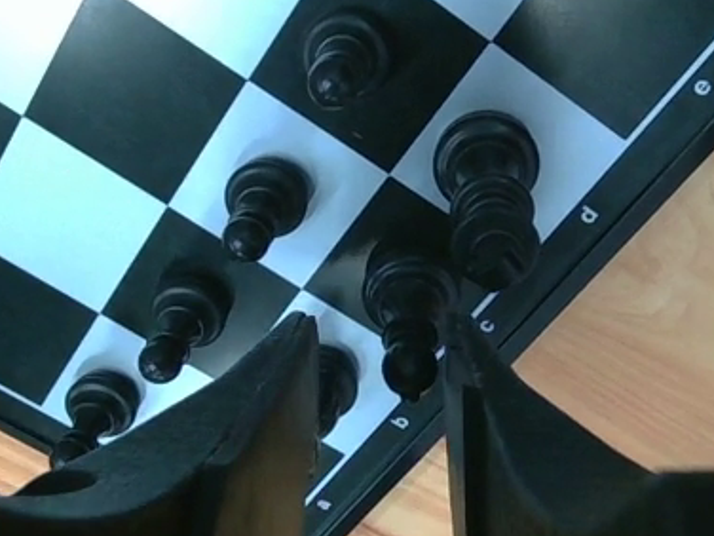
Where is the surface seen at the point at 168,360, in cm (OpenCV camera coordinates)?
(-3.5, 1.7, 15.7)

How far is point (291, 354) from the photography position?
0.119 m

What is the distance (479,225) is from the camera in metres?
0.127

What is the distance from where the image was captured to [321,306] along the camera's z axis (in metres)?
0.172

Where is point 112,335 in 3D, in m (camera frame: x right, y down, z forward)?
(-0.052, 0.014, 0.181)

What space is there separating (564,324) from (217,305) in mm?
79

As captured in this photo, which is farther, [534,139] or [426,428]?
[426,428]

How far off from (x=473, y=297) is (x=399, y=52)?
52 millimetres

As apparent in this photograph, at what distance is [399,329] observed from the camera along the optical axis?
156 millimetres

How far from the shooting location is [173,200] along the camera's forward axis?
16.3 cm

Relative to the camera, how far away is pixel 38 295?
17.8cm

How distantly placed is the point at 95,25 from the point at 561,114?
0.086m

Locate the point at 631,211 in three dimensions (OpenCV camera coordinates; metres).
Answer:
(0.053, -0.011, 0.155)

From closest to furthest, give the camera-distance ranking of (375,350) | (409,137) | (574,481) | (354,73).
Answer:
(574,481), (354,73), (409,137), (375,350)

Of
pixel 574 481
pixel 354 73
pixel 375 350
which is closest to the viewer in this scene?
pixel 574 481

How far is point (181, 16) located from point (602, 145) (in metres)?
0.080

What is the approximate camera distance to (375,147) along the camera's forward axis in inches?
6.04

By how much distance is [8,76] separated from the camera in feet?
0.506

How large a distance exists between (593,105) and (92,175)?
97 mm

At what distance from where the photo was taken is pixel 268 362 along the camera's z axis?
0.118m

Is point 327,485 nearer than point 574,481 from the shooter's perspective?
No

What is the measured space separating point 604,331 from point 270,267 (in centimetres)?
7.9

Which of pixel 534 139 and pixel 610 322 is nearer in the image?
pixel 534 139
